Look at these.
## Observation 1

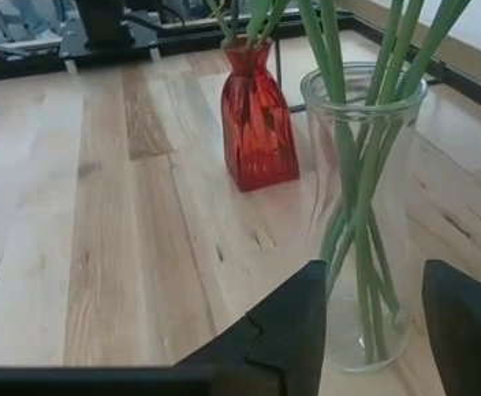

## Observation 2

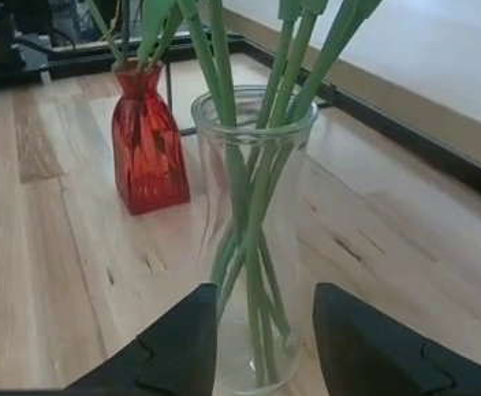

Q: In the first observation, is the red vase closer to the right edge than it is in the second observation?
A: yes
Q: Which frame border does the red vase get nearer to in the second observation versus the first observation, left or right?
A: left
